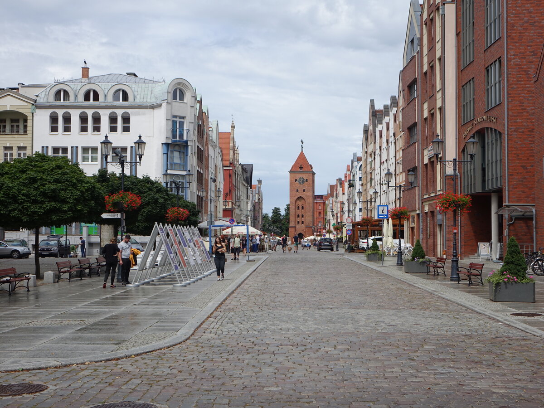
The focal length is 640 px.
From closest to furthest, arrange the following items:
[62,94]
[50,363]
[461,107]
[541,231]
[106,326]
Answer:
[50,363], [106,326], [541,231], [461,107], [62,94]

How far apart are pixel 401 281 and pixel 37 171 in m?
13.7

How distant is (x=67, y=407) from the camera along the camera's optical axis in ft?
19.4

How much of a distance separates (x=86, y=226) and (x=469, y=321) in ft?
179

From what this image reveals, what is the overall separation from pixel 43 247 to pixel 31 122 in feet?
62.9

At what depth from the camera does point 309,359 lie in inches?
322

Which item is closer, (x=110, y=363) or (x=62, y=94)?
(x=110, y=363)

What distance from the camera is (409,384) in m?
6.81

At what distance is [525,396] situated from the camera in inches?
248

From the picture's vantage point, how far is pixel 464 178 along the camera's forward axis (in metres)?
39.5

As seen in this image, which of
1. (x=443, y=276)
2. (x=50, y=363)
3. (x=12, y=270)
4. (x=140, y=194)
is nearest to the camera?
(x=50, y=363)

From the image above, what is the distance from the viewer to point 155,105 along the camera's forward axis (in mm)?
66312

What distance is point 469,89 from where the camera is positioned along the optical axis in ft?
127

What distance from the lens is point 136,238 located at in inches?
2453

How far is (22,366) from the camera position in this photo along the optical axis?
25.2ft

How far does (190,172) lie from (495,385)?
210 feet

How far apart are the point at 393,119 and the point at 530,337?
6795 cm

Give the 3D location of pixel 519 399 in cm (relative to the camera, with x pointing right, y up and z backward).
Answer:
(238, -188, -619)

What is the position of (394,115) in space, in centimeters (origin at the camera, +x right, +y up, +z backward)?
(1444, 1047, -7619)

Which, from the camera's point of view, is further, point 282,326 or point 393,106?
point 393,106

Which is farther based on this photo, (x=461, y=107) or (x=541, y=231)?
(x=461, y=107)

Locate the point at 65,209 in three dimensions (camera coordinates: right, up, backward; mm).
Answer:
(-7337, -186, -22953)

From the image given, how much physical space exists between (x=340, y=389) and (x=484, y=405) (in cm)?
142
